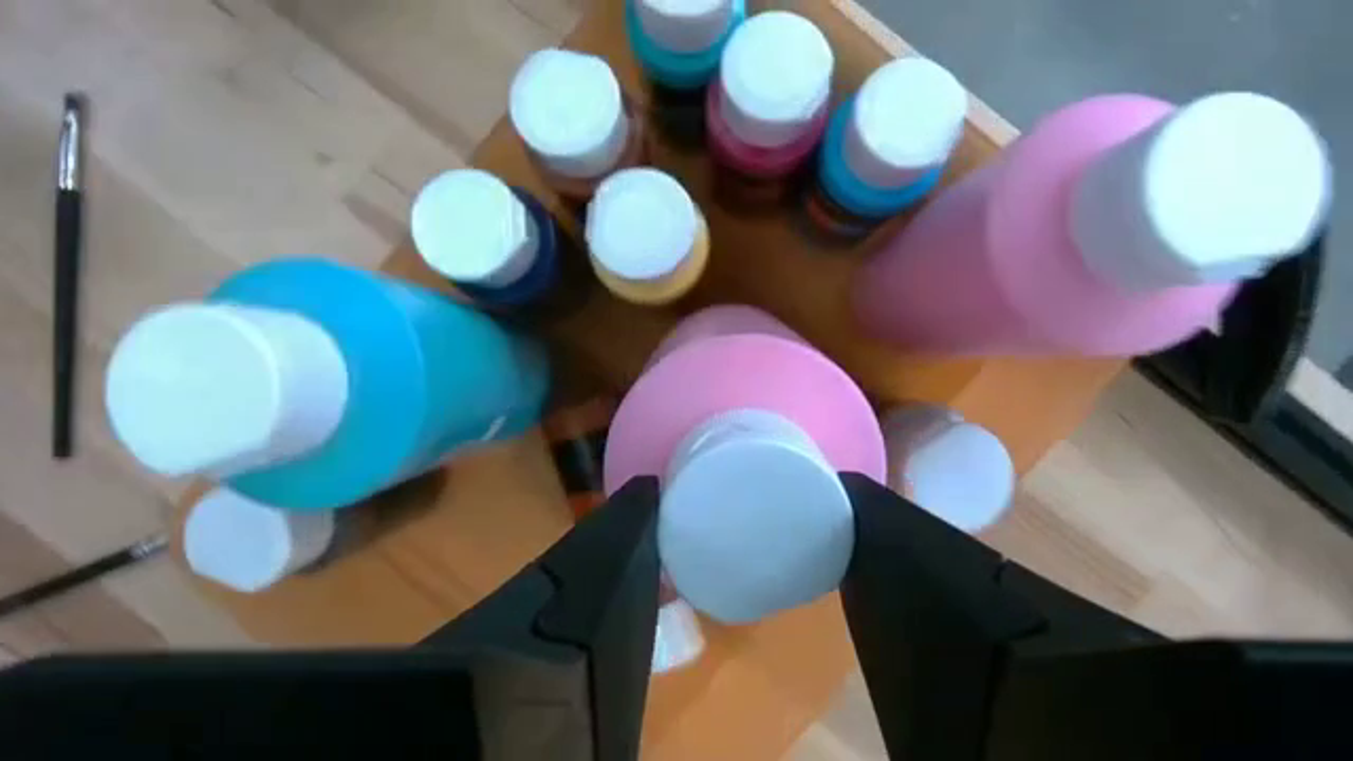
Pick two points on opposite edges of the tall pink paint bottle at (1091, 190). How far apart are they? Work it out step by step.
True span ≈ 4.7 cm
Edges: (1090, 100), (1094, 354)
Span in the image = √((1094 − 1090)² + (354 − 100)²) = 254 px
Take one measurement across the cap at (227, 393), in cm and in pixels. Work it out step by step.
True span ≈ 2.7 cm
Edges: (227, 305), (227, 476)
Span in the image = 476 − 305 = 171 px
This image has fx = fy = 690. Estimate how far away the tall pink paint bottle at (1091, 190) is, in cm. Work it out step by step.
Distance = focal length × true span ÷ span in the image = 690 × 4.7 ÷ 254 = 12.8 cm
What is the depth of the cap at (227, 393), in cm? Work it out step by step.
Distance = focal length × true span ÷ span in the image = 690 × 2.7 ÷ 171 = 10.9 cm
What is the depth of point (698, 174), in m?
0.252
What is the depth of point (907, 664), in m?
0.076
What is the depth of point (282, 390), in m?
0.105
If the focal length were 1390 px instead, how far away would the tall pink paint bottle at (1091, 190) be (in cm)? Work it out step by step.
Distance = focal length × true span ÷ span in the image = 1390 × 4.7 ÷ 254 = 25.7 cm
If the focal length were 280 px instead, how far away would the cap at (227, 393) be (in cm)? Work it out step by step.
Distance = focal length × true span ÷ span in the image = 280 × 2.7 ÷ 171 = 4.4 cm
